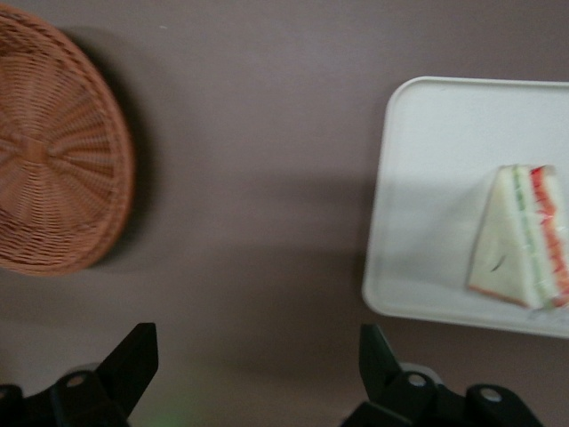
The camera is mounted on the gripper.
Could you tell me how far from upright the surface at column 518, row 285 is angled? 29 deg
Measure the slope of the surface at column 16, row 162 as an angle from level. 3 deg
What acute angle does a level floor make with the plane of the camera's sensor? 18 deg
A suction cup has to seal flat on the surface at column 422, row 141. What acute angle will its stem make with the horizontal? 90 deg
